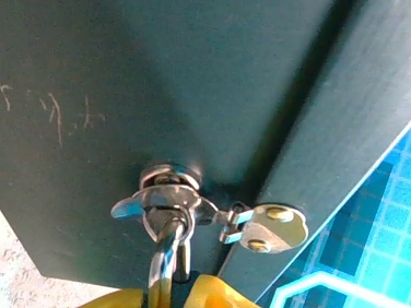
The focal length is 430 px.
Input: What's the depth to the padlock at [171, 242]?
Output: The camera is 8.3cm from the padlock at [171, 242].
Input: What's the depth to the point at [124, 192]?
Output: The camera is 10.0cm from the point at [124, 192].
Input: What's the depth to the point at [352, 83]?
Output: The camera is 6.5cm from the point at [352, 83].
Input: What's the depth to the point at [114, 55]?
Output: The camera is 7.0cm from the point at [114, 55].
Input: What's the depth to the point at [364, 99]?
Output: The camera is 6.7cm from the point at [364, 99].
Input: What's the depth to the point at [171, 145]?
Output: The camera is 8.4cm from the point at [171, 145].
